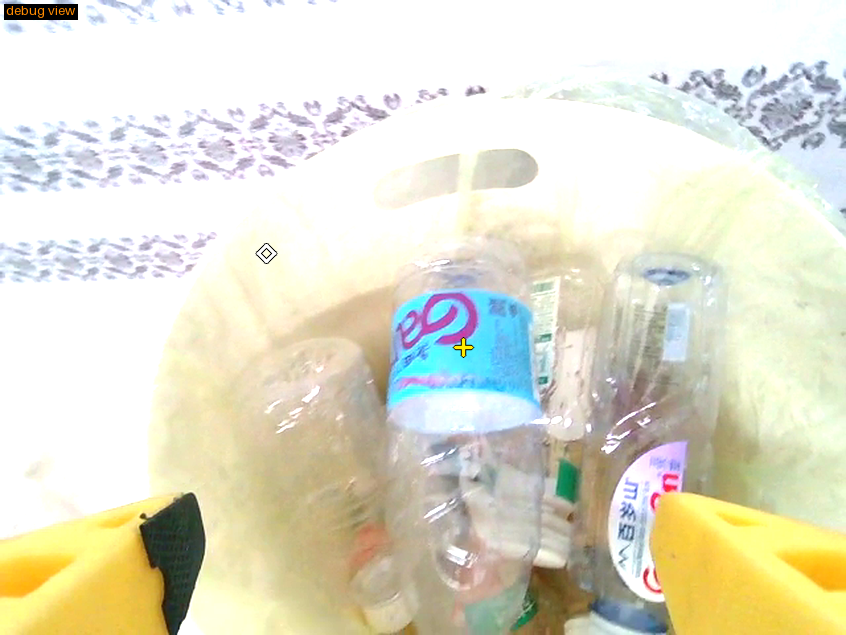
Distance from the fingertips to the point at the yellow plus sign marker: 13 cm.
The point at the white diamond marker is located 18 cm from the end effector's fingertips.
